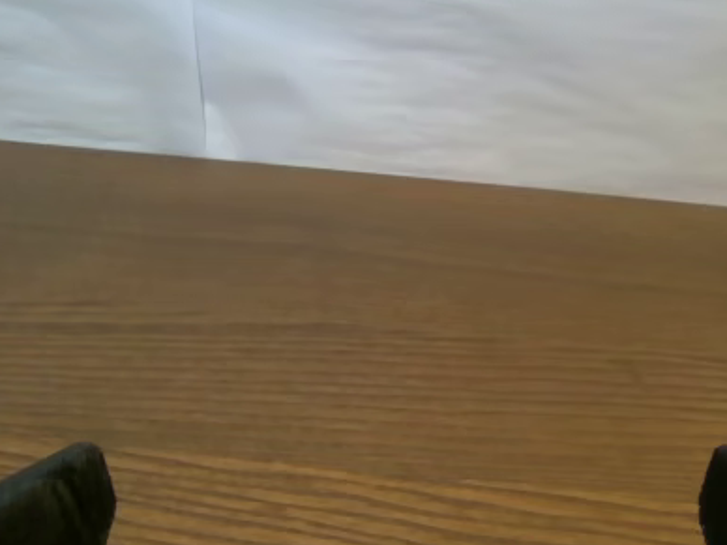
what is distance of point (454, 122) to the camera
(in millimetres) 591 millimetres
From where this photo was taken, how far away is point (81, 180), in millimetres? 588 millimetres
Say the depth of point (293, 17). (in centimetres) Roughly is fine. 56 centimetres
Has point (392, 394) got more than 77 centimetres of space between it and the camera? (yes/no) no
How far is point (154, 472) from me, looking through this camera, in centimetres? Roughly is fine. 31 centimetres
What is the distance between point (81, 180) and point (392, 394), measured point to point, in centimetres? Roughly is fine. 39 centimetres
